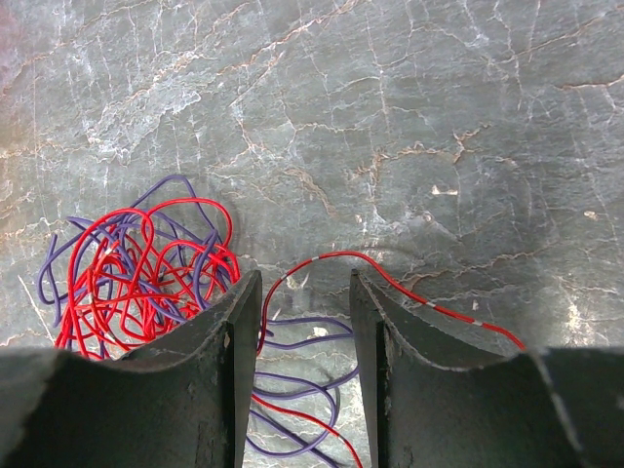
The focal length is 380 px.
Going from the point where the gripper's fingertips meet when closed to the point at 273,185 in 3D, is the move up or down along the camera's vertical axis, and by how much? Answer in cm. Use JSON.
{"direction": "up", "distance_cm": 4.0}

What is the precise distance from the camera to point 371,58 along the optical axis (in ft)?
0.48

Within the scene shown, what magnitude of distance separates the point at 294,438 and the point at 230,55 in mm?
180

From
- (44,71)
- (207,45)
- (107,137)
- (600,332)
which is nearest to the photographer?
(600,332)

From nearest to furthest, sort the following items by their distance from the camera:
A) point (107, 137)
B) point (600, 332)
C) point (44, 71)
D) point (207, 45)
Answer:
1. point (600, 332)
2. point (207, 45)
3. point (107, 137)
4. point (44, 71)

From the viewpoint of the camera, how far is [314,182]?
16.1cm

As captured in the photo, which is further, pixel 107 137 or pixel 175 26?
pixel 107 137

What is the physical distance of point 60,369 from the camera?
0.04m

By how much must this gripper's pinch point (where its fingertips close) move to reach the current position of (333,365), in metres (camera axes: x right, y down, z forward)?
(0.012, 0.036, 0.010)

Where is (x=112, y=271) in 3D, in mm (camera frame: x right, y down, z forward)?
(-108, 20, 208)

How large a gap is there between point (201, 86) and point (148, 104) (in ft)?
0.13

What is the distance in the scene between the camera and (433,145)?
0.14 meters

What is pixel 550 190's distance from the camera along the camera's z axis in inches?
4.75

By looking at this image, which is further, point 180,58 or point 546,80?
point 180,58

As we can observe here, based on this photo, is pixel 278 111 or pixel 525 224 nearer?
pixel 525 224

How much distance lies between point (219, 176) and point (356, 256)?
8.0 cm

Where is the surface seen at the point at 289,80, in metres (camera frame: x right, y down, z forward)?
(-0.009, -0.067, 0.166)

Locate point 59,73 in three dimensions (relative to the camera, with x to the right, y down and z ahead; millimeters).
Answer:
(-166, -107, 249)

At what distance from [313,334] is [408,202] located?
0.07 metres

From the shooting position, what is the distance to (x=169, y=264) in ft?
0.62

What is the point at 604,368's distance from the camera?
0.03m

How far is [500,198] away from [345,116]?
0.07m

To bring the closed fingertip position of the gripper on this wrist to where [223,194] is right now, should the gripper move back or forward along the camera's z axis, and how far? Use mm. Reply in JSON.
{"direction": "forward", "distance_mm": 36}

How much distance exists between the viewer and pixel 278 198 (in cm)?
17.0

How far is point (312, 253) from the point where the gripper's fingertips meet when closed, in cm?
1.7

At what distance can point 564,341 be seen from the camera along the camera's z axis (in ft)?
0.39

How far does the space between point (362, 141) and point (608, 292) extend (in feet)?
0.31
